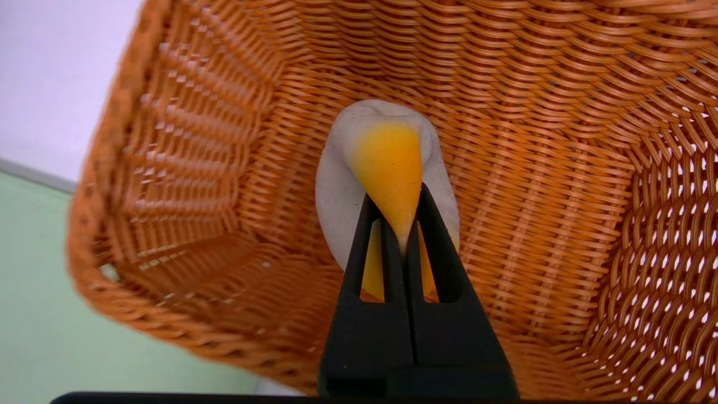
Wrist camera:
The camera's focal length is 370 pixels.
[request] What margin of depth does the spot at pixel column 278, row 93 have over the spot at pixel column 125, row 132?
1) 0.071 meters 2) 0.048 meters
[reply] 1) 0.071 meters
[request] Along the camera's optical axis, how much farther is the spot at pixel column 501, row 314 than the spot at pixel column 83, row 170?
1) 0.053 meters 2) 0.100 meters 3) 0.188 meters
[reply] 1) 0.053 meters
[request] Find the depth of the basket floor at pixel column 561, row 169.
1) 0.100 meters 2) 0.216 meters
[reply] 2) 0.216 meters
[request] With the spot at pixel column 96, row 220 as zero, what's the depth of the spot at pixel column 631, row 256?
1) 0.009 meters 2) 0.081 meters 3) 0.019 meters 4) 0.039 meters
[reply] 4) 0.039 meters
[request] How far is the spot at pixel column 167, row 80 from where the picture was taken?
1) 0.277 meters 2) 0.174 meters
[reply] 2) 0.174 meters
